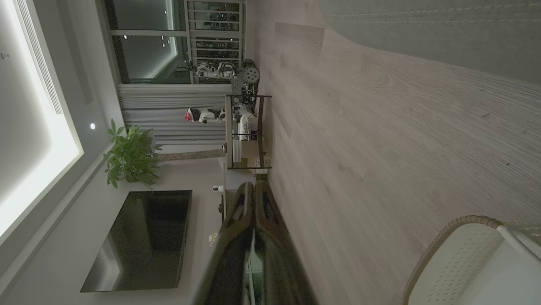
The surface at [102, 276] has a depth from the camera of 211 cm.
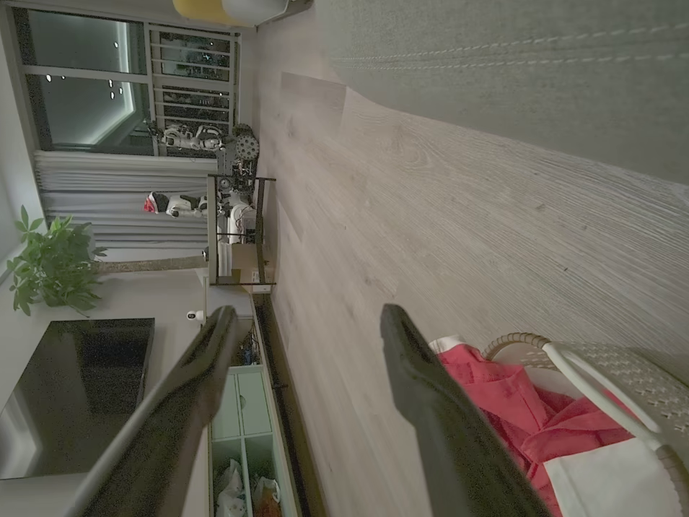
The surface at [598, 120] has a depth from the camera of 19 cm.
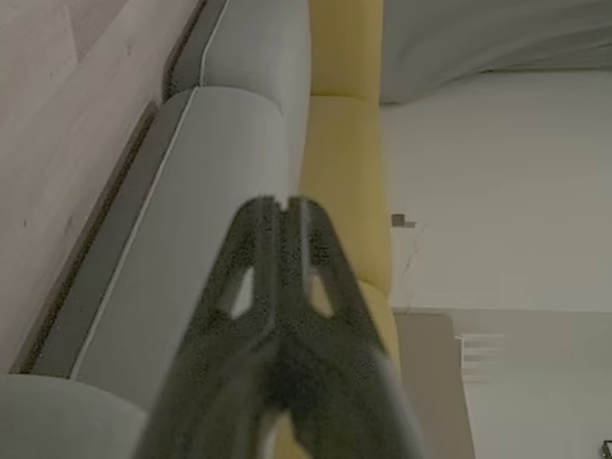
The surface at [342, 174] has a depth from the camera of 273 cm.
